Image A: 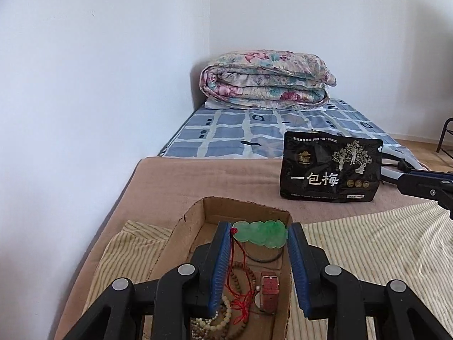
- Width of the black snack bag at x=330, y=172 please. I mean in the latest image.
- Looks like 15 centimetres.
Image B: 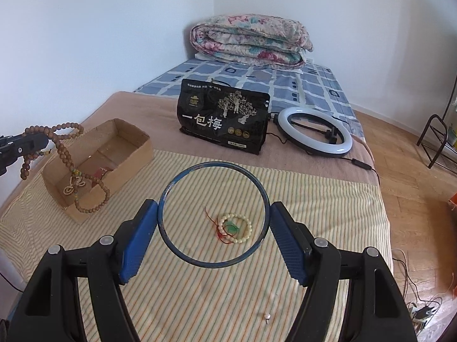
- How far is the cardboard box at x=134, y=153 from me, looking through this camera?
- Approximately 39 centimetres.
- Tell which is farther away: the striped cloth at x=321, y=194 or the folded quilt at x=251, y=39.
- The folded quilt is the more distant one.
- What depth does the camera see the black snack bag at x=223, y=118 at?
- The black snack bag at x=223, y=118 sits about 48 centimetres away.
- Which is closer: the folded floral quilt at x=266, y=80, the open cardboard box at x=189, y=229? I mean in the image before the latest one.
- Closer: the open cardboard box
